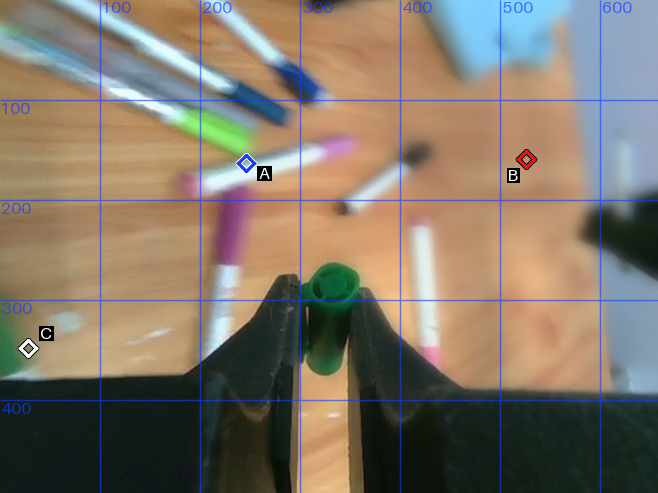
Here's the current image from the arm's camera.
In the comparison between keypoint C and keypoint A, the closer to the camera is keypoint C.
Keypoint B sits 530 mm from the camera.
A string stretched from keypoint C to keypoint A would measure 130 mm.
